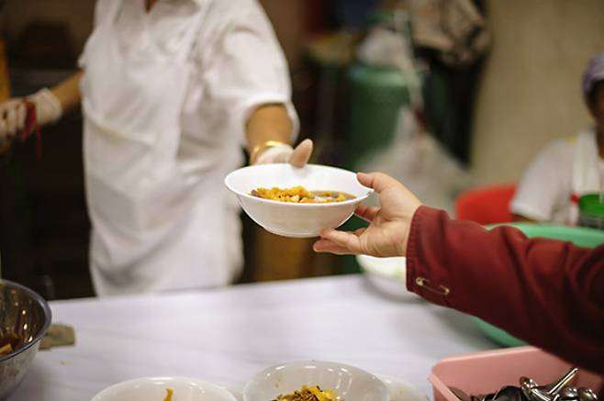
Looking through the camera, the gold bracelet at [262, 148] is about 156 centimetres away.
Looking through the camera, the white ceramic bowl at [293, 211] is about 131 centimetres away.
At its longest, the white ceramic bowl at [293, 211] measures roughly 18 centimetres.
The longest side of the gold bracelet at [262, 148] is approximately 6 centimetres.
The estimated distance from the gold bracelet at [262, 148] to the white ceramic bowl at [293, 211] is 28 centimetres.
